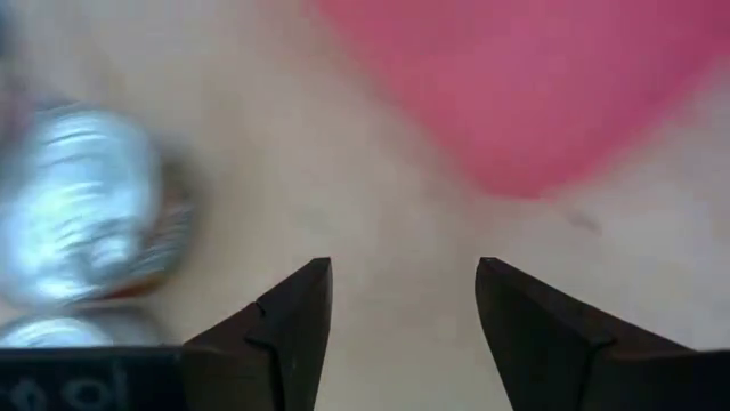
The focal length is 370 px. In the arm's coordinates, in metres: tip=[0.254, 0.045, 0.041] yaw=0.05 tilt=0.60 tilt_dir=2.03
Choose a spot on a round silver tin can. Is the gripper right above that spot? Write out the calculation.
Round silver tin can: at (97, 206)
Going straight down, the gripper lands at: (421, 272)
Offset right in the picture ≈ -0.128 m
Offset up in the picture ≈ 0.026 m
Picture right, in the arm's axes = (cos(yaw), sin(yaw)) = (cos(0.05), sin(0.05)) = (0.999, 0.050)
Picture up, in the arm's axes = (-sin(yaw), cos(yaw)) = (-0.050, 0.999)
Move = offset right × picture right + offset up × picture up = -0.128 × (0.999, 0.050) + 0.026 × (-0.050, 0.999) = (-0.129, 0.020) m
Goal = tip + move = (0.254, 0.045) + (-0.129, 0.020) = (0.125, 0.065) m
Distance to move = √((-0.129)² + 0.020²) = 0.131 m
Lined up (within 0.02 m)? 0.131 ≥ 0.02, so no
